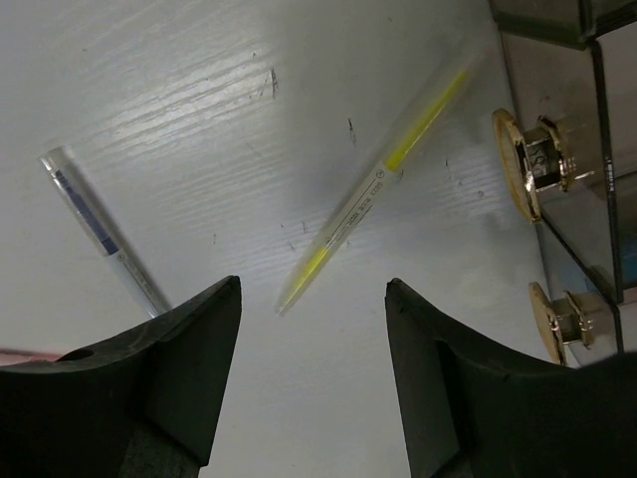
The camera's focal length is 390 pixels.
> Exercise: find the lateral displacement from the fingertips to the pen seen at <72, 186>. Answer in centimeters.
Left 12cm
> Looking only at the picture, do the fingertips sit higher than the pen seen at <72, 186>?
No
